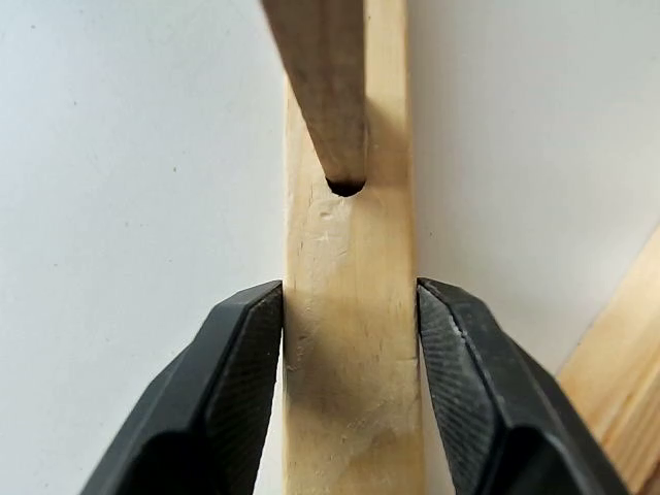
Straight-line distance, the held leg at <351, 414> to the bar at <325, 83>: 7.7 cm.
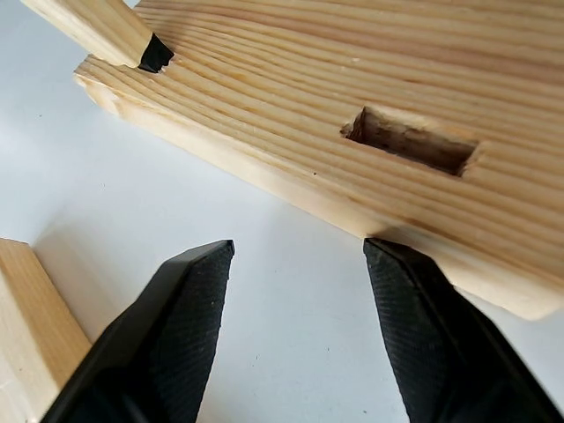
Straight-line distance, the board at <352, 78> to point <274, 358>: 10.9 cm.
